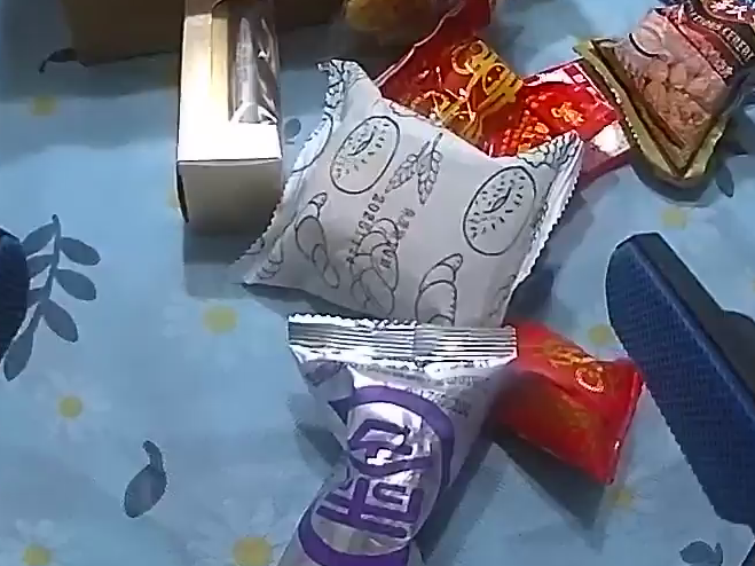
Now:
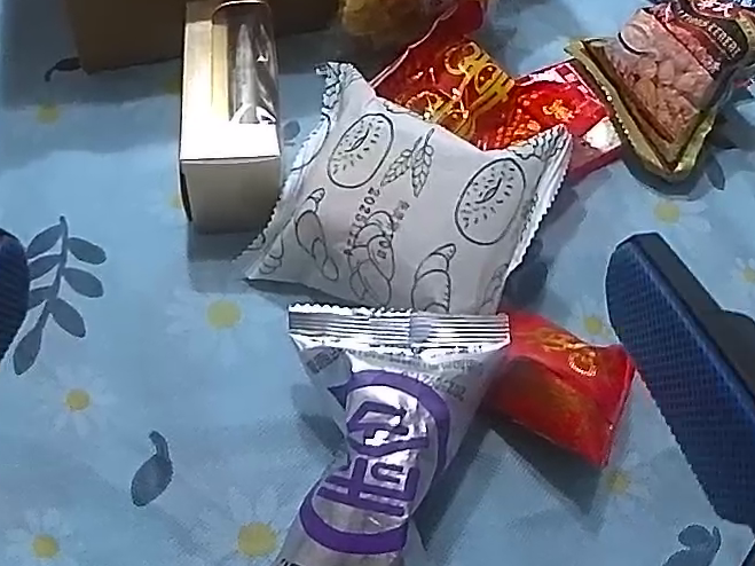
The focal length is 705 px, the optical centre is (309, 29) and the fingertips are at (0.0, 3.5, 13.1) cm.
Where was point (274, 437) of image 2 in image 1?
[272, 448]
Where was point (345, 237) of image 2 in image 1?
[347, 245]
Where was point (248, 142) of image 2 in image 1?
[248, 143]
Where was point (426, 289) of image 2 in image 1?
[431, 300]
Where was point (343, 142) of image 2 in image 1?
[346, 145]
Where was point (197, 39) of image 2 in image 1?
[196, 33]
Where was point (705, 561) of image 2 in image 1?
out of view
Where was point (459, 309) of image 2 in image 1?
[465, 322]
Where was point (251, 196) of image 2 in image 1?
[250, 198]
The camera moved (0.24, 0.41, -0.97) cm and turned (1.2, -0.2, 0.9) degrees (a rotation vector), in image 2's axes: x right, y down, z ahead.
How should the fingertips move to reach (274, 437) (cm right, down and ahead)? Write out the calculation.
In image 1: (272, 448)
Lens distortion: too large to triangulate
Estimated depth ≈ 20.3 cm
Right of the camera ≈ -1.2 cm
Down from the camera ≈ 13.4 cm
From the fingertips = (right, down, depth) − fingertips = (-1.2, 13.4, 20.3) − (0.0, 3.5, 13.1) = (-1.2, 9.9, 7.2) cm
Between the fingers? no
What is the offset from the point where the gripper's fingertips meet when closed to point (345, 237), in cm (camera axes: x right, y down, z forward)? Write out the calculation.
In image 1: (347, 245)
Lens distortion: small
Without the rotation = (347, 245) rotated by (-1.2, 0.2, -0.9) degrees = (353, 261)
Parallax in y = 261 − 237 = 24 px
Pixels from centre = 261 − 29 = 232 px
Depth = (focal length × move down − pixels from centre × move ahead) / parallax = (705 × 0.41 − 232 × (-0.97)) / 24 = (289.05 − (-225.04)) / 24 = 514.09 / 24 = 21.4 cm
Right of the camera ≈ 1.1 cm
Down from the camera ≈ 6.5 cm
From the fingertips = (right, down, depth) − fingertips = (1.1, 6.5, 21.4) − (0.0, 3.5, 13.1) = (1.1, 3.0, 8.3) cm
Between the fingers? no
